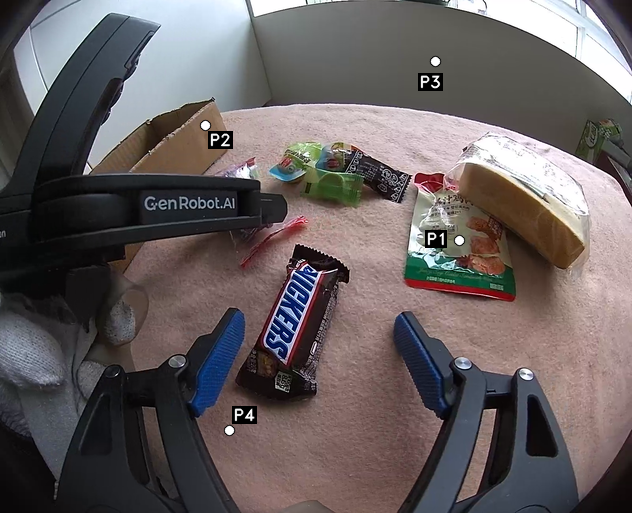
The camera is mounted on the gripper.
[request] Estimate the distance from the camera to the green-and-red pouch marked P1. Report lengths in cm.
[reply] about 13.1 cm
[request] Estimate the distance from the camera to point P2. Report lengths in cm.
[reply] about 20.9 cm
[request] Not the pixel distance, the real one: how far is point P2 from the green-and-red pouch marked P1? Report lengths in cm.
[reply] about 24.9 cm
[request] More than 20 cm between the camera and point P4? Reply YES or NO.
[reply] NO
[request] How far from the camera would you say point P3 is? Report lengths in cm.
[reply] about 45.2 cm
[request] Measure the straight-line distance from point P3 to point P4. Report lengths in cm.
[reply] about 79.3 cm
